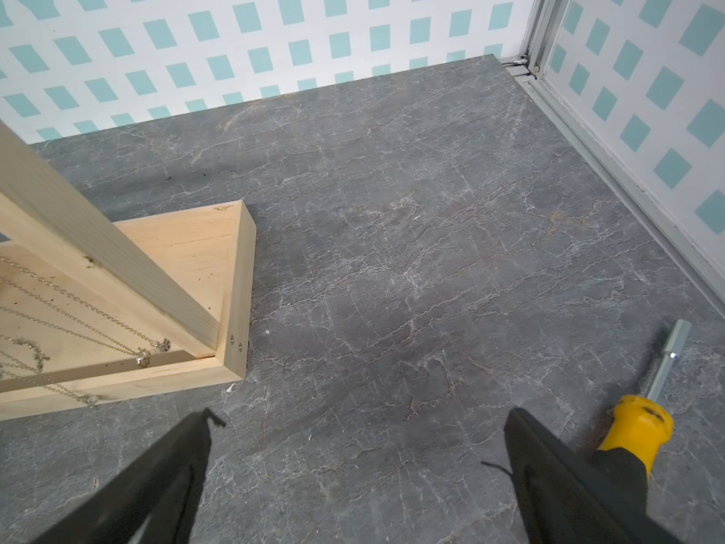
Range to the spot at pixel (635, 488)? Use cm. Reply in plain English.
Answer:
Looking through the camera, the spot at pixel (635, 488) is about 17.0 cm away.
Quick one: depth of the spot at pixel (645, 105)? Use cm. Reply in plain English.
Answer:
Relative to the camera, the spot at pixel (645, 105) sits at a depth of 34.3 cm.
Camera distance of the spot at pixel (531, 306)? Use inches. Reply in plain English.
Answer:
In this image, the depth of the spot at pixel (531, 306) is roughly 10.1 in.
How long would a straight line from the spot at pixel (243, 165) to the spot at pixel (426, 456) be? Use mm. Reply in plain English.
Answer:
The distance of the spot at pixel (243, 165) from the spot at pixel (426, 456) is about 359 mm.
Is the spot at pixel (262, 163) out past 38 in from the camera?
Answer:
no
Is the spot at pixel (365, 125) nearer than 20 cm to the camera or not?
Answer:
no
